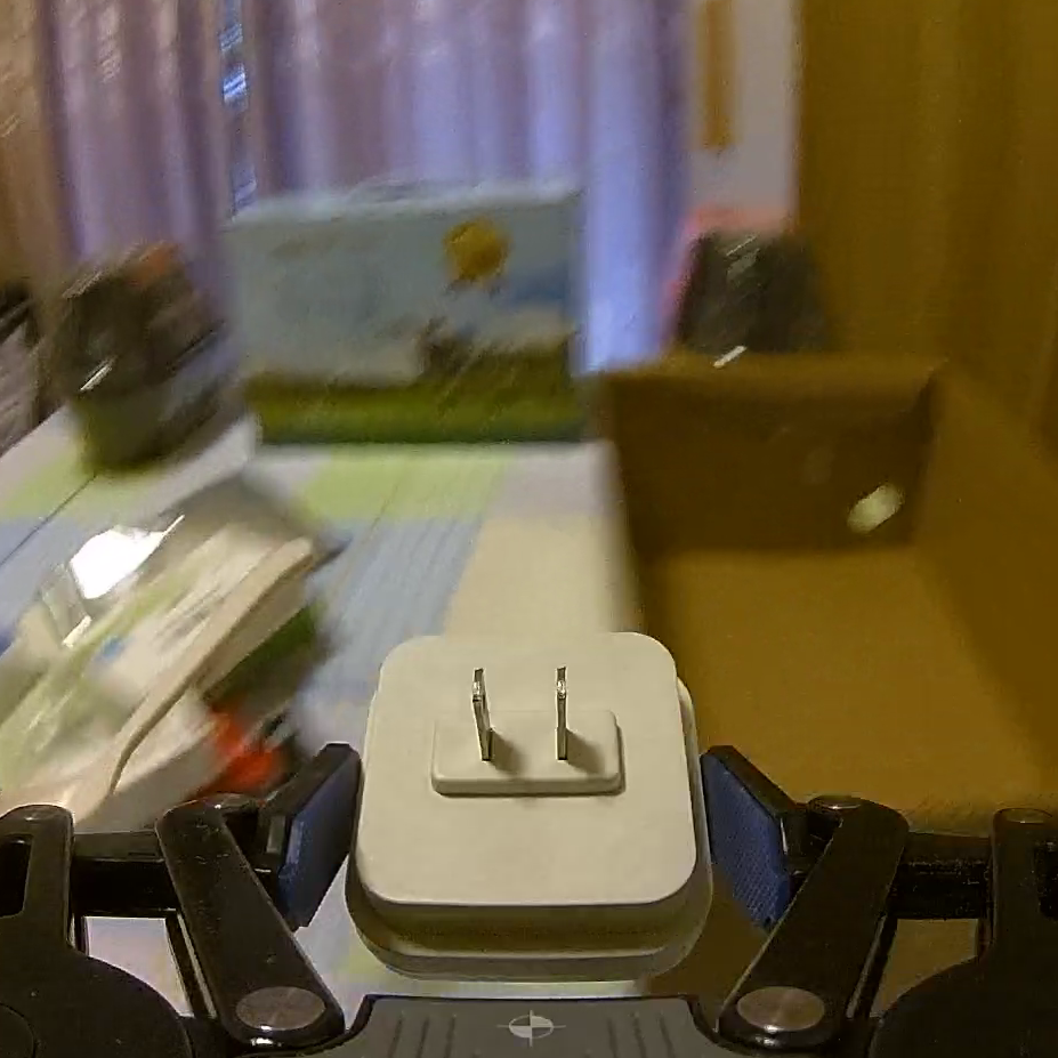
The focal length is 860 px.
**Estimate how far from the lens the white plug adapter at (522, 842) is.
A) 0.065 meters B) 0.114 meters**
B

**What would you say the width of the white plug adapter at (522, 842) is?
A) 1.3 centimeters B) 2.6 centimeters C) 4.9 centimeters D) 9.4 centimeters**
C

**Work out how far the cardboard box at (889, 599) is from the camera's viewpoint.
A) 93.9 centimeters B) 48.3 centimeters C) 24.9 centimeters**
B

